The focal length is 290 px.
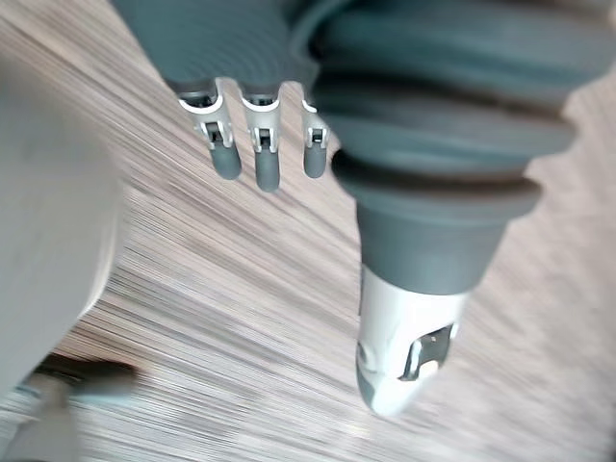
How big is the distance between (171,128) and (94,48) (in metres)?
0.15

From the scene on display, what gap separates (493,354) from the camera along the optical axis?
96.5cm

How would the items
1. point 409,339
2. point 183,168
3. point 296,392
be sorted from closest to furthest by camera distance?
point 409,339 → point 183,168 → point 296,392

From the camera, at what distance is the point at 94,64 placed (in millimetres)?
456

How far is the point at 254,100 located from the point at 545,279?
1345 mm

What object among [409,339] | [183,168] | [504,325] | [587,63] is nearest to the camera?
[587,63]

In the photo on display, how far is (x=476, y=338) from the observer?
0.93 meters

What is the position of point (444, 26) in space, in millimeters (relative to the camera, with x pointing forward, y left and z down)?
(48, -21, -35)

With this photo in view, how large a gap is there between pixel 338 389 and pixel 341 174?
752 millimetres

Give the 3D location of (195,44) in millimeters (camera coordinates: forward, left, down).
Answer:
(62, 25, -40)

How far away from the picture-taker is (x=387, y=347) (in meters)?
0.08

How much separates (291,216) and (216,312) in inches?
9.53

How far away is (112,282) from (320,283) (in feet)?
1.27

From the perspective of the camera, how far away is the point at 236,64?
6.7cm

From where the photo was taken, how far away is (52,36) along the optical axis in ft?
1.41

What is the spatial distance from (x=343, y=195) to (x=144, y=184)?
0.40 meters

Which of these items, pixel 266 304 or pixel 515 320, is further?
pixel 515 320

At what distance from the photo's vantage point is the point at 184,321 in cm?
53.9

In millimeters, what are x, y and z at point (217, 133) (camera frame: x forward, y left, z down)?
(156, 53, -56)

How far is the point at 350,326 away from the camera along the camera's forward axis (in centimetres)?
71.0

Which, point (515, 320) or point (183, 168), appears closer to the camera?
point (183, 168)

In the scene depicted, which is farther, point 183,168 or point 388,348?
point 183,168

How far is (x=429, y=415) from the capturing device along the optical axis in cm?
84.7
